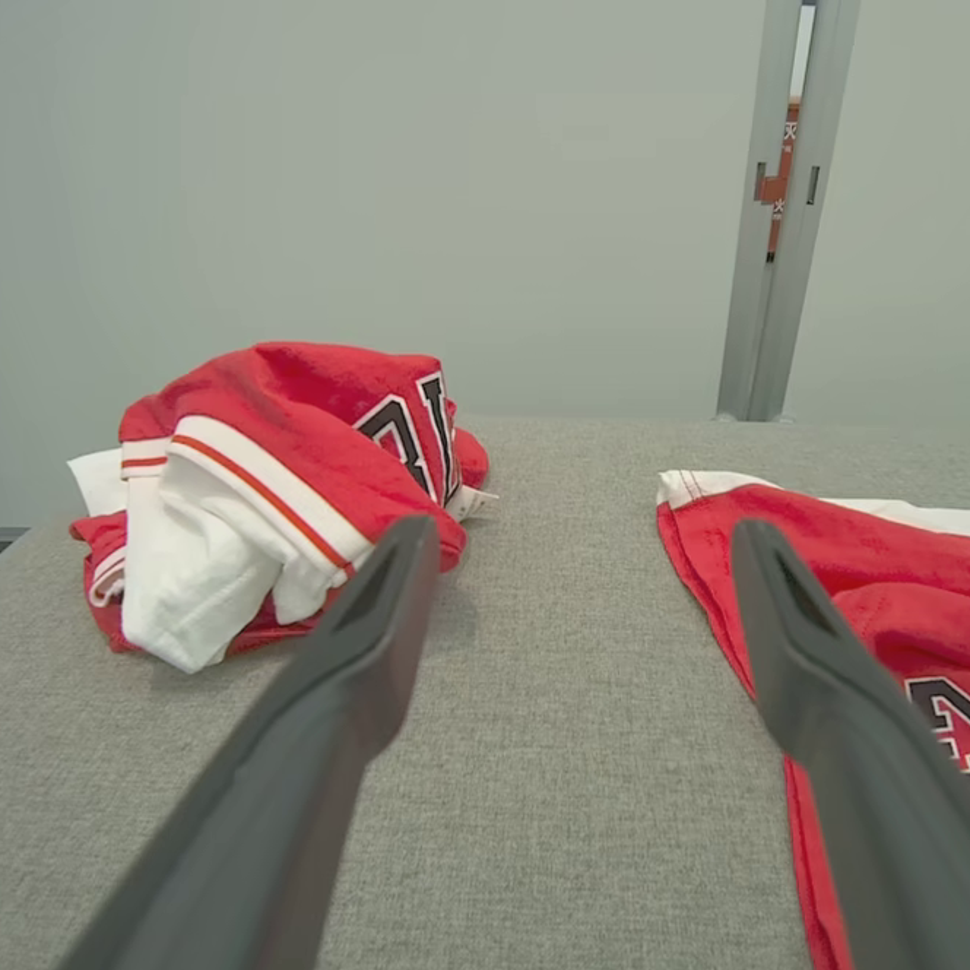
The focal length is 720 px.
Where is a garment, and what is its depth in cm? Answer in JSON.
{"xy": [300, 443], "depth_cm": 25.7}
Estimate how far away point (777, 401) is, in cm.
80.0
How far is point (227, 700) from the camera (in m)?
0.26
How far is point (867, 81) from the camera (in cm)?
64.2
